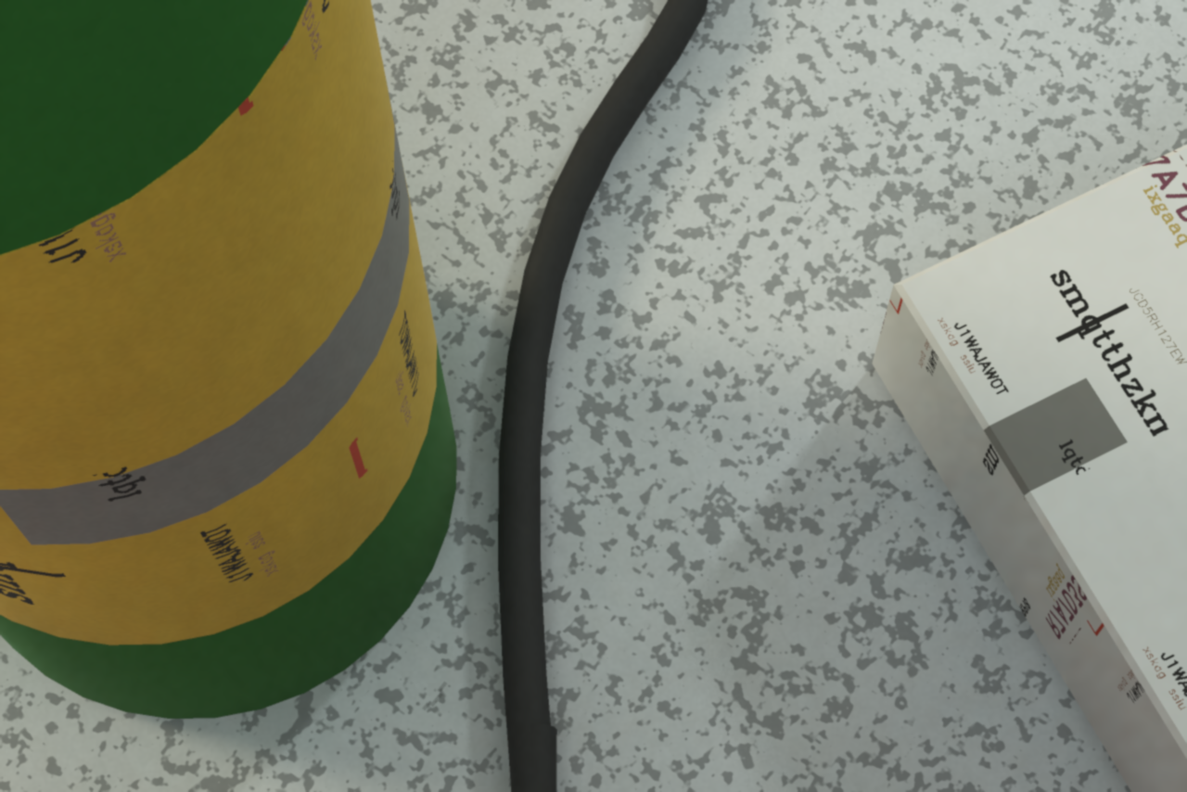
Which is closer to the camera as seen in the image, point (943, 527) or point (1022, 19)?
point (943, 527)

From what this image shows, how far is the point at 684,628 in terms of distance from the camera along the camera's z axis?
32.1 centimetres

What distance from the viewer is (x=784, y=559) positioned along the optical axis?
0.325m

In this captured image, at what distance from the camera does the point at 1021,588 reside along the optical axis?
316mm

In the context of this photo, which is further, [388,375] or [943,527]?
[943,527]

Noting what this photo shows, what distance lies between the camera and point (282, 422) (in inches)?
9.30

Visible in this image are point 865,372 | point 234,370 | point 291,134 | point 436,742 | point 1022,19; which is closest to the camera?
point 291,134

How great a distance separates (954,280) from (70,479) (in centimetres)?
13.6

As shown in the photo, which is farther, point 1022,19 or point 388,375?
point 1022,19

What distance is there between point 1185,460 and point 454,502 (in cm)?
10.6

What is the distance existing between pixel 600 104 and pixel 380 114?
0.127m

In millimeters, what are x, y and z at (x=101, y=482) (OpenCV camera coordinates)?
(-51, 9, 226)

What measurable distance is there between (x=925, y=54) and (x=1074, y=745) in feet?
0.376

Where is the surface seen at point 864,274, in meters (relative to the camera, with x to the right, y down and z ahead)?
(0.042, -0.019, 0.342)

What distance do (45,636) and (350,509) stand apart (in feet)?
0.149

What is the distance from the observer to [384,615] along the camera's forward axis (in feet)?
1.032

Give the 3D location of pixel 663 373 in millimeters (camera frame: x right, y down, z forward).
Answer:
(11, -3, 336)

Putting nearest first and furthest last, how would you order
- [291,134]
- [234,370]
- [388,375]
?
[291,134]
[234,370]
[388,375]

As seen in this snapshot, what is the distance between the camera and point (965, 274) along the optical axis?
0.309 metres

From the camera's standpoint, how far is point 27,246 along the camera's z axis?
179 mm

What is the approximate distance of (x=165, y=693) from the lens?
0.995 ft

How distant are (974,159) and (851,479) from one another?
0.058 m

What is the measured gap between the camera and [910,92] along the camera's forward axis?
1.162ft
